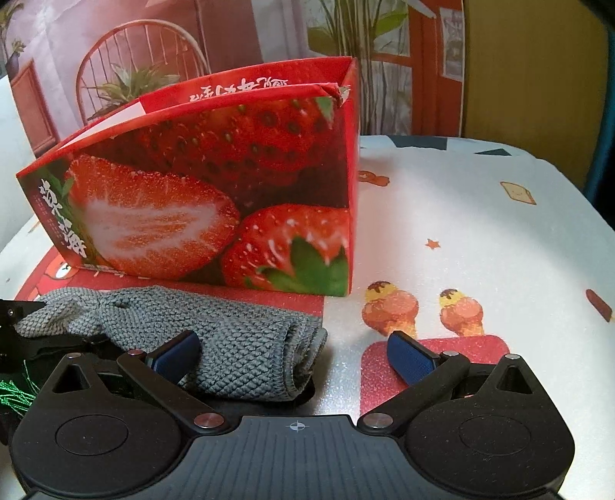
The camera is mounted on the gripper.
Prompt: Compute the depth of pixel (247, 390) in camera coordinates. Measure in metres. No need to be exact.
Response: ~0.11m

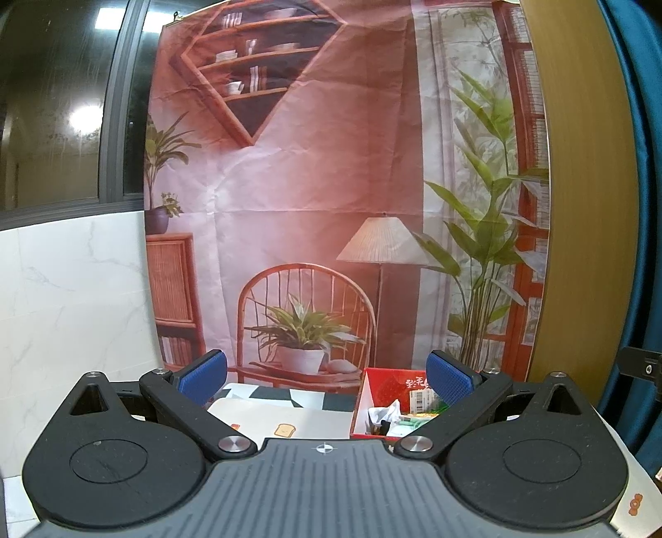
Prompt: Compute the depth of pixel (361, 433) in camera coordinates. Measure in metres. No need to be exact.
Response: ~0.49m

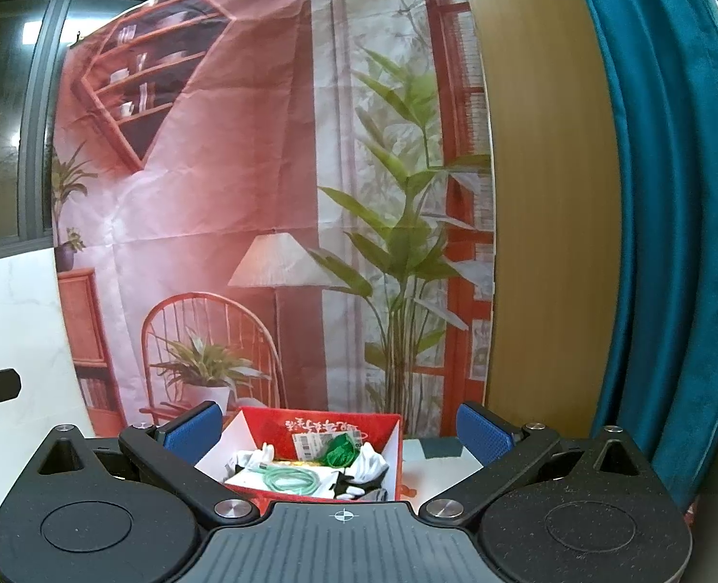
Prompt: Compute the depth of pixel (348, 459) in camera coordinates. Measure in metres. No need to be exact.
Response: ~0.55m

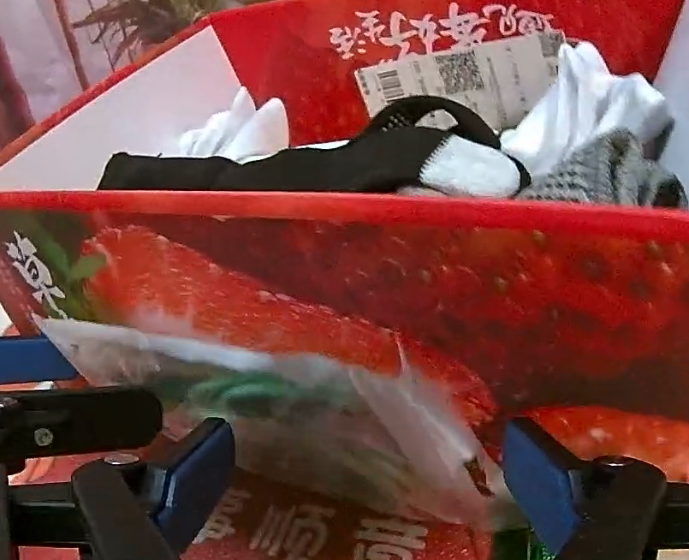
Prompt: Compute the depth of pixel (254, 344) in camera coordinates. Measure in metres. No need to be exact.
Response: ~0.20m

